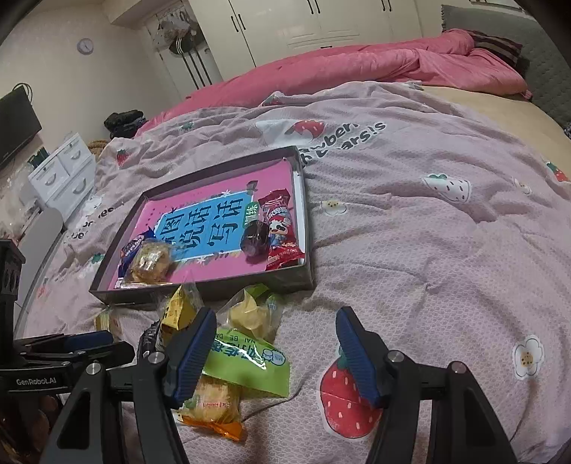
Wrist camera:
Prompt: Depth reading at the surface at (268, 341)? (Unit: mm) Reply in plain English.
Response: The camera depth at the surface at (268, 341) is 169 mm.

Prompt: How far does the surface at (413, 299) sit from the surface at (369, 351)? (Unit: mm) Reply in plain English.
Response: Taking depth into account, the surface at (369, 351) and the surface at (413, 299) are 98 mm apart.

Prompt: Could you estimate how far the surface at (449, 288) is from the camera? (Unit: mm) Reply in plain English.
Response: The surface at (449, 288) has a depth from the camera of 147 mm.

